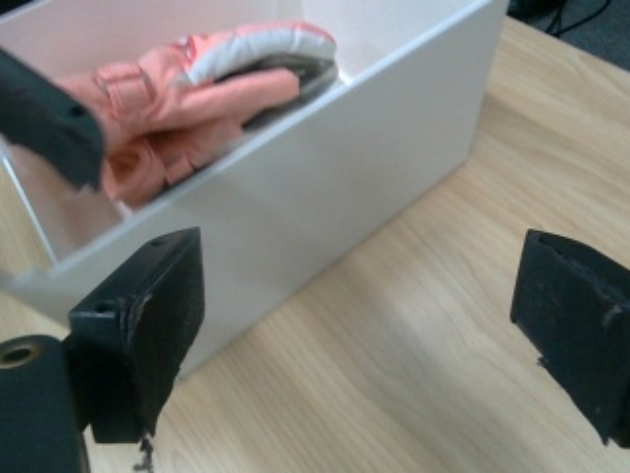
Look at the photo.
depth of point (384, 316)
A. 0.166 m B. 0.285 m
B
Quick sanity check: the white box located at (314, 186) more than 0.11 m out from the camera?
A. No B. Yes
B
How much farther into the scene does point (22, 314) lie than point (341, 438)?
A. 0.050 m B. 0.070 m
B
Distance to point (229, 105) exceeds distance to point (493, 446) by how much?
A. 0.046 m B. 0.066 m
A
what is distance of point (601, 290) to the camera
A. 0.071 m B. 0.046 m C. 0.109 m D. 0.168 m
A
